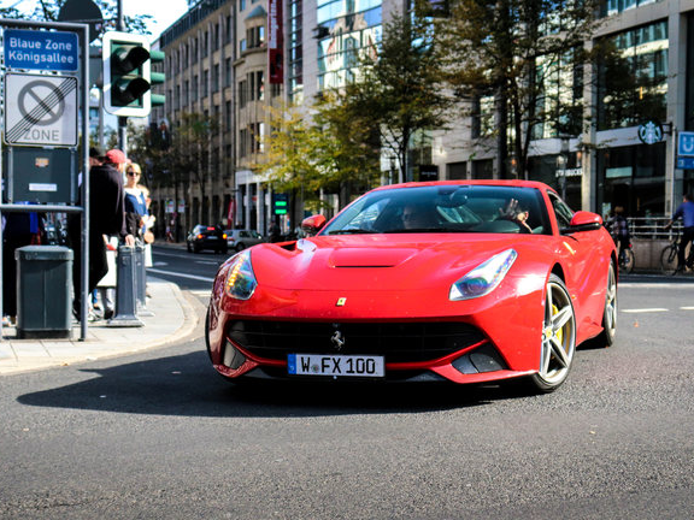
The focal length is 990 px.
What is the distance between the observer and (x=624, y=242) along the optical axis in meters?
26.3

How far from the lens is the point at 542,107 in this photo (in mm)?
34227

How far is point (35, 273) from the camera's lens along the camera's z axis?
8637 mm

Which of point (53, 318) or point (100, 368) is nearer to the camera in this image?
point (100, 368)

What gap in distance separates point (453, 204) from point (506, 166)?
25.3m

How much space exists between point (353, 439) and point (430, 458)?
1.61 ft

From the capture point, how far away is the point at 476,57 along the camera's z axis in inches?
1221

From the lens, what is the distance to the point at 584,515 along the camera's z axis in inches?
137

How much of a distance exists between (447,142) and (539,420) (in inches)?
1651

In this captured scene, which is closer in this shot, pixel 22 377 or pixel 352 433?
pixel 352 433

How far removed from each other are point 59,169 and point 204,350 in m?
2.06

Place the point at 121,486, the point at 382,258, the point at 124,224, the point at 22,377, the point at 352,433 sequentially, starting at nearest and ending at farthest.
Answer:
the point at 121,486 < the point at 352,433 < the point at 382,258 < the point at 22,377 < the point at 124,224

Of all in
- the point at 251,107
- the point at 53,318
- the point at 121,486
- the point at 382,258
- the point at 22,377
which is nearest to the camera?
the point at 121,486

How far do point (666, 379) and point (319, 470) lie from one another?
10.7ft

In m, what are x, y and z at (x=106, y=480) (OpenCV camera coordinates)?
(-0.96, 0.89, 3.98)

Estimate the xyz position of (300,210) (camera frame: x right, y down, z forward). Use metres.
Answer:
(-3.07, -3.31, 65.75)

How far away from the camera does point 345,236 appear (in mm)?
6559

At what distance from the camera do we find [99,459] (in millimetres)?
4362

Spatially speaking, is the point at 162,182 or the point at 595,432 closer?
the point at 595,432

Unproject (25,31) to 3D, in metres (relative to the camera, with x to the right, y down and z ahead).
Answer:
(-2.77, -1.97, 8.59)

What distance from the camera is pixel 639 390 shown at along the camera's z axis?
20.1 feet

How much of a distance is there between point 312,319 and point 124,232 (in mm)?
5549

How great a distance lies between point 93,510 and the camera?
3.56 metres
